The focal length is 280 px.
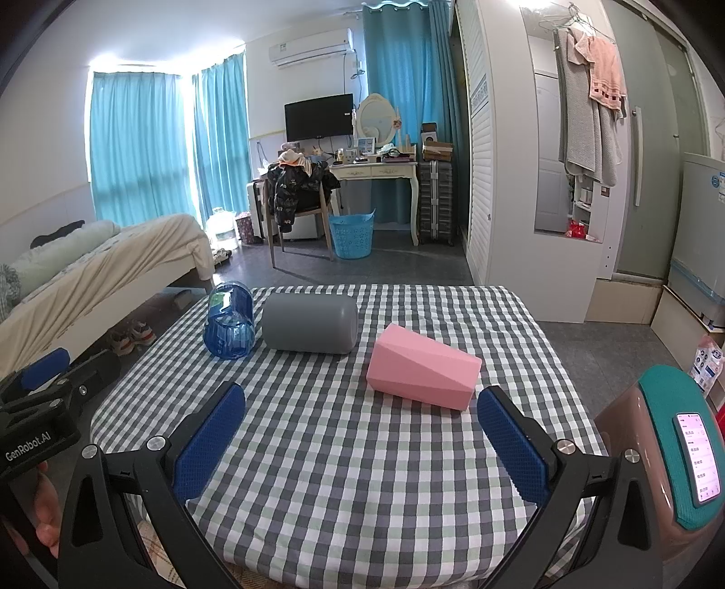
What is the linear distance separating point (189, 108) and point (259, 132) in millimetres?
1301

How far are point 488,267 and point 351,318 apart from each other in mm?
1035

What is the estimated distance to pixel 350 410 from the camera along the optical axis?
0.835 ft

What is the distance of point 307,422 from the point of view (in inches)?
9.54

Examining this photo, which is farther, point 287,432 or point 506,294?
point 506,294

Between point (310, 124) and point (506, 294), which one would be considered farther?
point (310, 124)

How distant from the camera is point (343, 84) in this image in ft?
6.90

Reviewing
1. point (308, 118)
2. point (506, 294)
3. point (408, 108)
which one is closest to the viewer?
point (506, 294)

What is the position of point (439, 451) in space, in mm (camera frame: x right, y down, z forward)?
(64, 123, 205)

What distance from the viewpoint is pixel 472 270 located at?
1650 mm

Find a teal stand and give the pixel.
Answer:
(662,423)

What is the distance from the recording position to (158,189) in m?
2.45

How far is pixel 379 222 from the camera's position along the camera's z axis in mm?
2715

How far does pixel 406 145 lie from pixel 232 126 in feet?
7.18

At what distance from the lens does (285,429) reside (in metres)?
0.24

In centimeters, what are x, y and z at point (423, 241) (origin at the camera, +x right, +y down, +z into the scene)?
(53.5, -55.1, 236.5)

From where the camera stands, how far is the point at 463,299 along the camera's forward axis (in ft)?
1.38

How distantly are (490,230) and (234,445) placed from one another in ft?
3.89
